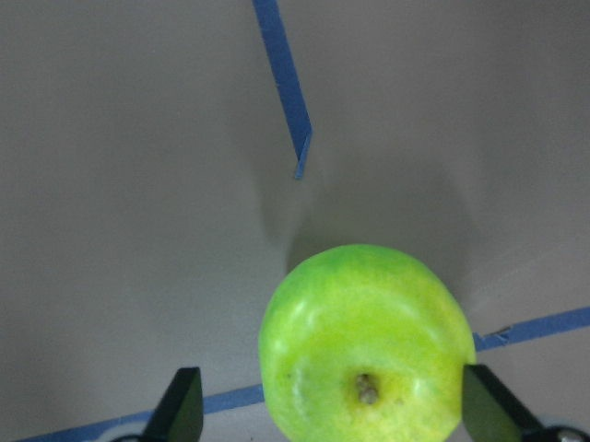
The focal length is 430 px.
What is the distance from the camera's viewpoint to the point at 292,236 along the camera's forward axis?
20.0cm

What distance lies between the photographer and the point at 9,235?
212 millimetres

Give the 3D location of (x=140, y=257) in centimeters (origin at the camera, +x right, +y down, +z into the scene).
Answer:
(-7.6, 1.8, 20.8)

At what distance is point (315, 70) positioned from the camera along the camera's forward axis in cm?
18.4

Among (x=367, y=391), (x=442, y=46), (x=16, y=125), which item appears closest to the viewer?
(x=367, y=391)

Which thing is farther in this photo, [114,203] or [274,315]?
[114,203]

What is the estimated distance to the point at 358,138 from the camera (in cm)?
18.9

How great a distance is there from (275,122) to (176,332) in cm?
11.5

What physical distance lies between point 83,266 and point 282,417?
12.5 cm

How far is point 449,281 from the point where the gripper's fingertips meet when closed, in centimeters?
7.6

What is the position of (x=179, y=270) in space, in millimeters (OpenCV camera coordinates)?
(-57, 24, 208)

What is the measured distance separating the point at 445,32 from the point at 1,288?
244 millimetres

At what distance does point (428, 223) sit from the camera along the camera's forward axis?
19.4cm

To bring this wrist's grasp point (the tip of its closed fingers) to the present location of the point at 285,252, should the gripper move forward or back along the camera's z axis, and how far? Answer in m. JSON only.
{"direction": "forward", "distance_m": 0.042}

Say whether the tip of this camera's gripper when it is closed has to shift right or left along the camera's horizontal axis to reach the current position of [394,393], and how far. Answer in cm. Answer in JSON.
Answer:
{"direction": "right", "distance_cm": 2.2}

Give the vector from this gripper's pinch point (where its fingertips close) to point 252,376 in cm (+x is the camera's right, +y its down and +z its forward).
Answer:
(-3.4, 2.1, 5.7)

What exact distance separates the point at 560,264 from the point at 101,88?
222 mm

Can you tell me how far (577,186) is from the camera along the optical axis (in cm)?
18.6

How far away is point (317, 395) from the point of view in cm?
14.8

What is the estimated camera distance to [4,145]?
0.20 meters

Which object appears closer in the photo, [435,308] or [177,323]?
[435,308]

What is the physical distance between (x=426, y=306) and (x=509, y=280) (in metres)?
0.07

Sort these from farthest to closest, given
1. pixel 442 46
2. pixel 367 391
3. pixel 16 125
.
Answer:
pixel 16 125
pixel 442 46
pixel 367 391

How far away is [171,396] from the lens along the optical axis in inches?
4.90

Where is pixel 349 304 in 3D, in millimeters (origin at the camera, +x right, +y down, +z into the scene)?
(18, 28, 146)

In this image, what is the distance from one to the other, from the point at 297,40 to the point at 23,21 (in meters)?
0.12

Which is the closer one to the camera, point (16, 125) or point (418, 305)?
point (418, 305)
